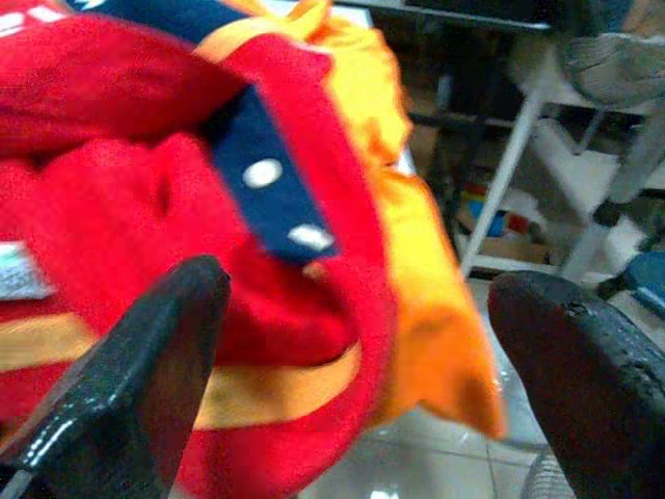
Question: For my depth test, please say which of the spot at pixel (x=437, y=461) and the spot at pixel (x=29, y=131) is the farther object.
Answer: spot at pixel (x=437, y=461)

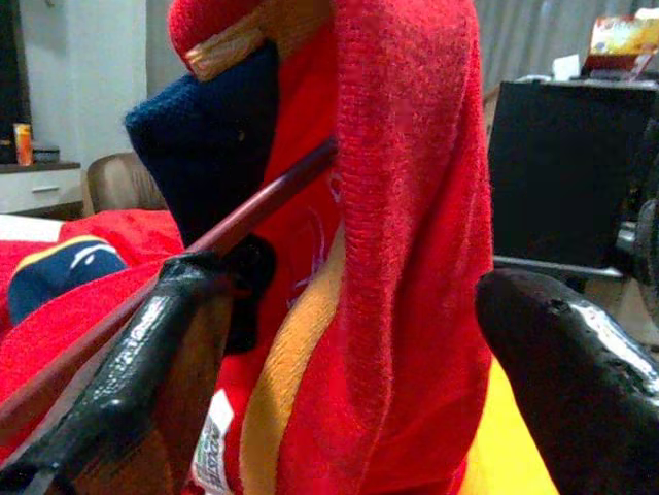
Question: For my depth test, please say which of the spot at pixel (x=180, y=343) and the spot at pixel (x=340, y=462) is the farther object.
Answer: spot at pixel (x=340, y=462)

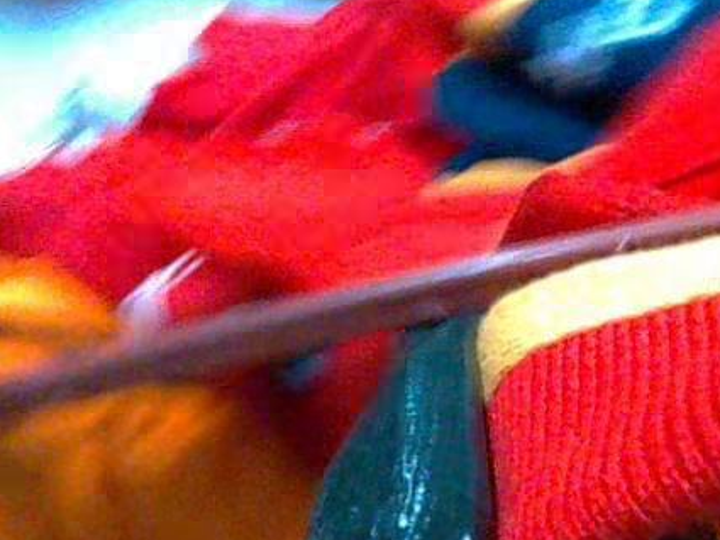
Question: For my depth test, please say which of the spot at pixel (x=636, y=198) and the spot at pixel (x=612, y=310) is the farther object.
Answer: spot at pixel (x=636, y=198)

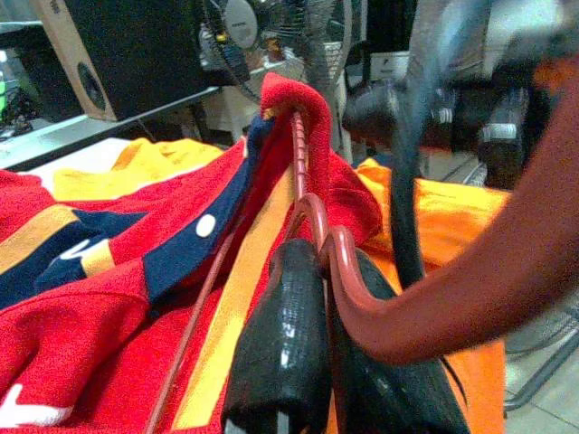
Question: For my depth test, please say which of the spot at pixel (x=249, y=138) and the spot at pixel (x=140, y=247) is the farther object.
Answer: spot at pixel (x=140, y=247)

